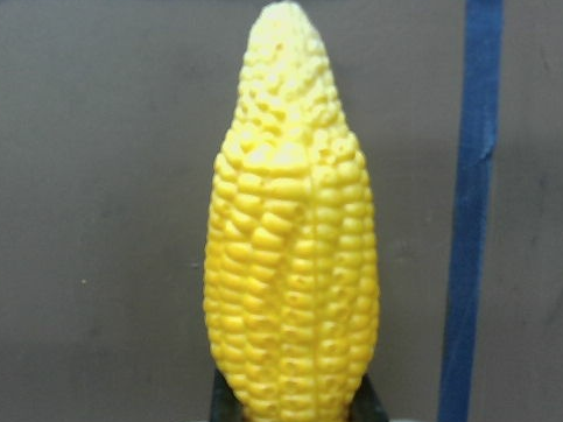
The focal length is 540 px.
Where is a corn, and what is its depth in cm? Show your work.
Location: (291, 279)
Opposite edges: (208, 242), (374, 242)
Size in pixels = 374 − 208 = 166 px
Real size ≈ 4.0 cm
Depth = focal length × real size / size in pixels = 540 × 4.0 / 166 = 13.0 cm
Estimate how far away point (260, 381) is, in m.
0.129
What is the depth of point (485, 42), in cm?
15.5
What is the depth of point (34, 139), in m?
0.174
